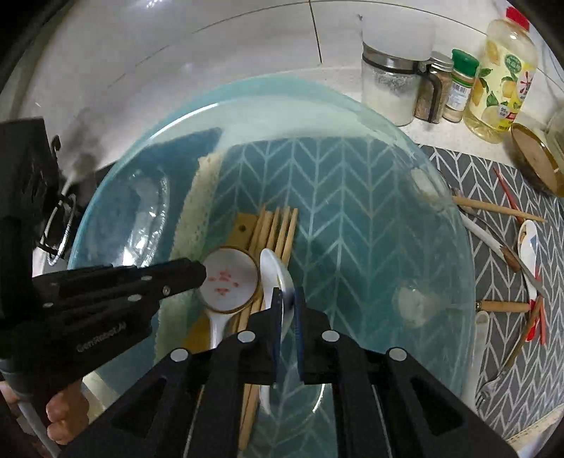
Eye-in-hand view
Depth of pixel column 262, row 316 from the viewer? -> 4 inches
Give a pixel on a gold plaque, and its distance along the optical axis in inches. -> I can't answer that: there isn't a gold plaque in the photo.
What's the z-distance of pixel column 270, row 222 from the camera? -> 8 inches
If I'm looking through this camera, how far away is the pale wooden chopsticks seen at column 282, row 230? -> 8 inches
